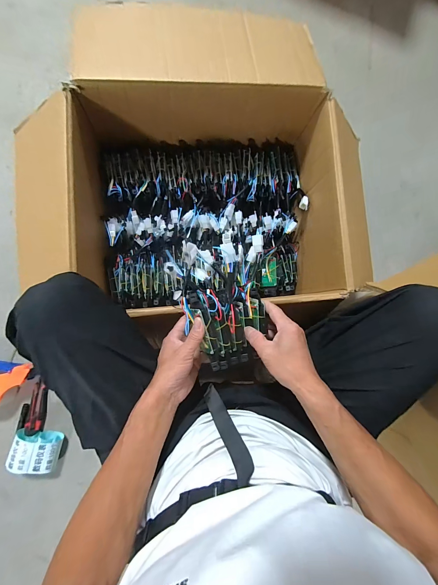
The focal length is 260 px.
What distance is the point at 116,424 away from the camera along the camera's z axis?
38.2cm

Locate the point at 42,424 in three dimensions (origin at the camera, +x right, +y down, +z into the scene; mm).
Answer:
(-488, 364, 720)

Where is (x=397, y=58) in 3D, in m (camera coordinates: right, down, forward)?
(0.628, -0.826, 0.919)

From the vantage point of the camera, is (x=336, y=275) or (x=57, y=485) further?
(x=57, y=485)

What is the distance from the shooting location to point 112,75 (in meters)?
0.49

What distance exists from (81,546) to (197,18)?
0.91 metres

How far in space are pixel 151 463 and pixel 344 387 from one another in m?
0.30

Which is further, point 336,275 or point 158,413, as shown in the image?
point 336,275

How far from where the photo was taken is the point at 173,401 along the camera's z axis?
40.0cm

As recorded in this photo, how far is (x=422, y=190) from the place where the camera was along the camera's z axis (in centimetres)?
85.1

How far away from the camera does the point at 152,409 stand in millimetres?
383

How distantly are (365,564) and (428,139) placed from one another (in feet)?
4.42

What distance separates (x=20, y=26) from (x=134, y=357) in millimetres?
1038

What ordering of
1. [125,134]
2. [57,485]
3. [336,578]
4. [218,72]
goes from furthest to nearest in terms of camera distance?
[57,485]
[125,134]
[218,72]
[336,578]

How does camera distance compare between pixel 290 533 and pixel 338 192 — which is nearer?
pixel 290 533

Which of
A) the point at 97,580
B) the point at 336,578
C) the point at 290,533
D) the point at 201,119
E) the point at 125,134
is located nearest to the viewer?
the point at 336,578

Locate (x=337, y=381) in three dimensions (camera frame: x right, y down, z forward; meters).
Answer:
(0.181, 0.135, 0.397)

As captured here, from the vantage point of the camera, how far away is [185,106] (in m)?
0.54

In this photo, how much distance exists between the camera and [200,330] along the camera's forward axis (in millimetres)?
409

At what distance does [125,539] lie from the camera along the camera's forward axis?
1.075 ft

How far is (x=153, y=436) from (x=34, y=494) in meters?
0.81

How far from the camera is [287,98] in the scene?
55.5 centimetres

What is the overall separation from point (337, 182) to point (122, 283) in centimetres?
52.3
